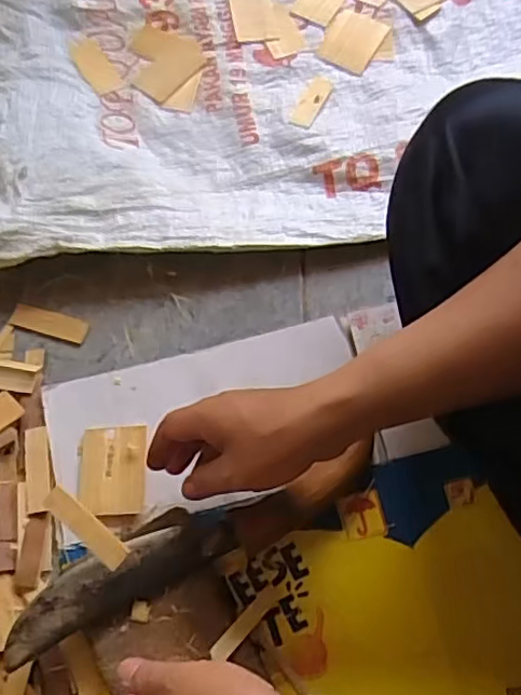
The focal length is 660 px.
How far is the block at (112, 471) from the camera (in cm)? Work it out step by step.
Endpoints: (112, 427), (112, 516)
True size ≈ 7.4 cm
Size in the image = 516 - 427 = 89 px
Distance = focal length · true size / size in the image = 660 · 7.4 / 89 = 54.9 cm
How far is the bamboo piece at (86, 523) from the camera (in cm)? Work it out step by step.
Endpoints: (48, 494), (122, 562)
True size ≈ 7.3 cm
Size in the image = √((122 - 48)² + (562 - 494)²) = 100 px
Distance = focal length · true size / size in the image = 660 · 7.3 / 100 = 48.2 cm
